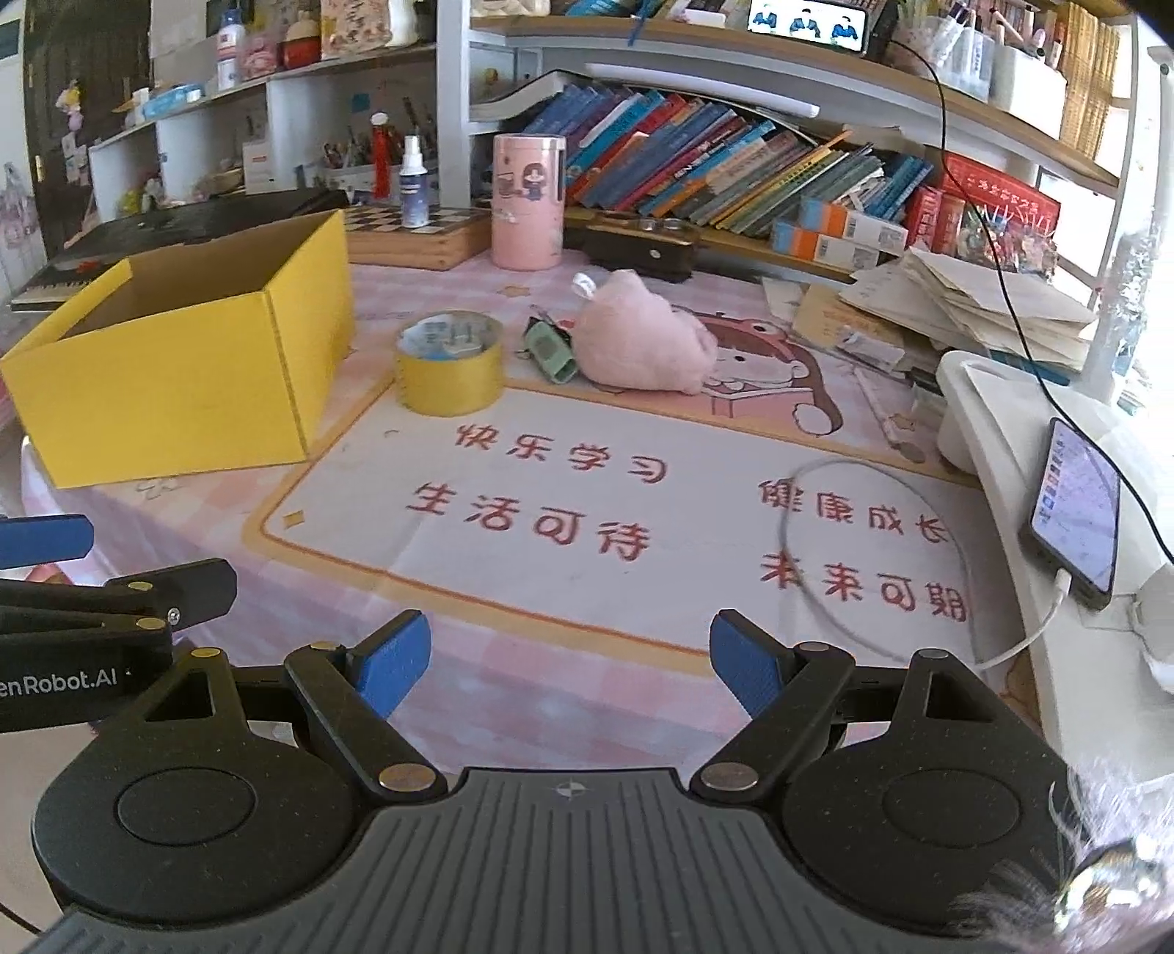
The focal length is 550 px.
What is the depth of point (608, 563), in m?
0.28
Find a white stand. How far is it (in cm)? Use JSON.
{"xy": [1028, 425], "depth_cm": 28.7}
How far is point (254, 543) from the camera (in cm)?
27.1
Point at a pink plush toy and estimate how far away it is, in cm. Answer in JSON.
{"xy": [638, 338], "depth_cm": 36.3}
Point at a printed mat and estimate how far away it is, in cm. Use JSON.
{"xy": [587, 514], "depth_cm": 30.4}
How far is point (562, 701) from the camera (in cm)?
22.0
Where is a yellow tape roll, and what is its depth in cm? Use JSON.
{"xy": [450, 370], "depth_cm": 35.0}
